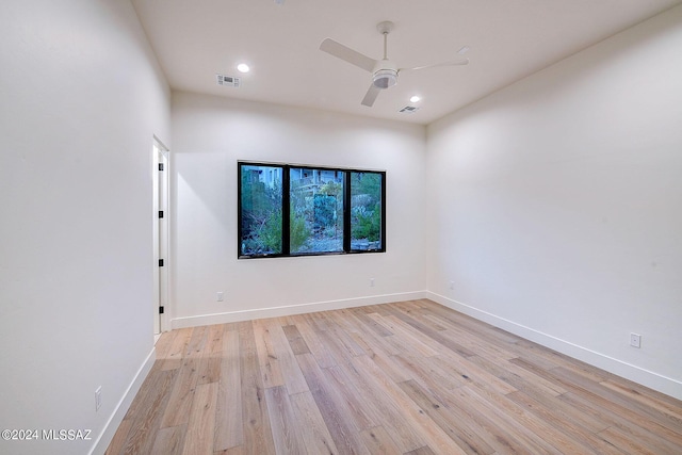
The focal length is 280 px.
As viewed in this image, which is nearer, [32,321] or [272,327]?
[32,321]

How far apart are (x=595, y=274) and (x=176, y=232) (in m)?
4.66

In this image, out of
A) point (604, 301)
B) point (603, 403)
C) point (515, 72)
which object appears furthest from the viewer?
point (515, 72)

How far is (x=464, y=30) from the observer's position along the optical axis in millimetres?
2473

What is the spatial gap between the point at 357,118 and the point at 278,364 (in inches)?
144

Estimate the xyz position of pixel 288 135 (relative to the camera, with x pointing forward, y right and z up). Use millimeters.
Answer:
(4102, -767, 1333)

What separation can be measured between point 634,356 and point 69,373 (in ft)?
13.3

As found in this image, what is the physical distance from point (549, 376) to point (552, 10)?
3080 mm

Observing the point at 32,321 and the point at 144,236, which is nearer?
the point at 32,321

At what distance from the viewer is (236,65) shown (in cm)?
305

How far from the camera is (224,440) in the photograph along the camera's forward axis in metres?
1.79

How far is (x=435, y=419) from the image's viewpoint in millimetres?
1987

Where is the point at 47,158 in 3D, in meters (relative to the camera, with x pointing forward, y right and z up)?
(1.24, -1.29, 0.30)

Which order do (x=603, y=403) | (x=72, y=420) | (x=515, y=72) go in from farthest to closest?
(x=515, y=72) → (x=603, y=403) → (x=72, y=420)

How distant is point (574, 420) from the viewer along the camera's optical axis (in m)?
1.98

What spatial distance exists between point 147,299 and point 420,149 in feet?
14.6

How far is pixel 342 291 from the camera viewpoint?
175 inches

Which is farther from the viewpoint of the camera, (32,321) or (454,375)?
(454,375)

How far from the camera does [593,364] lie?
2719 millimetres

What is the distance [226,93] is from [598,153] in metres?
4.21

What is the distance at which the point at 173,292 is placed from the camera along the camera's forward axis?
3600 millimetres

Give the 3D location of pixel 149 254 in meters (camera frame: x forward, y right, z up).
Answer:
(2.62, -1.77, -0.25)

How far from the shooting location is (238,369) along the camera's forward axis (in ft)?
8.72
